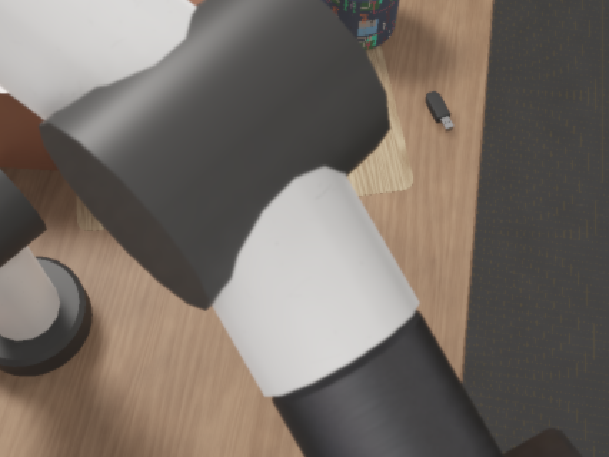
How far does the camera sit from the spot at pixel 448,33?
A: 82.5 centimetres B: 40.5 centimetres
A

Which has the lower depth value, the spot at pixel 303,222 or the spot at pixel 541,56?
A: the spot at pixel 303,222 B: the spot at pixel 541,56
A

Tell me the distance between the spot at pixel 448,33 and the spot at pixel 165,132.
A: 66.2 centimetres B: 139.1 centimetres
A

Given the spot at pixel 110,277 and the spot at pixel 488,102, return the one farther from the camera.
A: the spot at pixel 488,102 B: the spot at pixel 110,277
A

